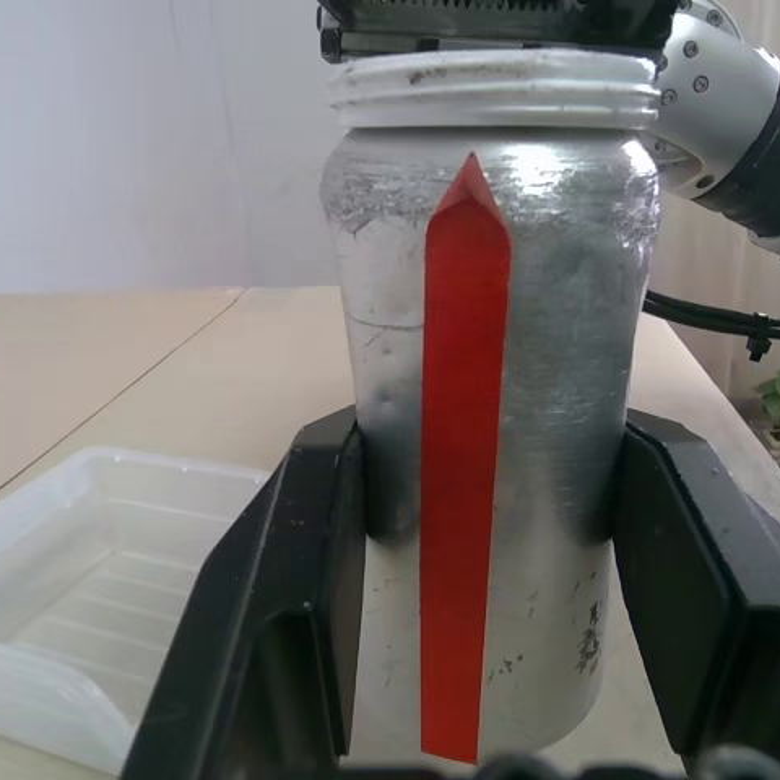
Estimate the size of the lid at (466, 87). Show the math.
Physical span ≈ 3.7 cm
Edge pixels: (330, 87), (657, 89)
Apparent span = √((657 - 330)² + (89 - 87)²) = 327 px
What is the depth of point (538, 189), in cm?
6.8
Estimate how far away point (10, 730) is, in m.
0.183
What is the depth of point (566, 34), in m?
0.071
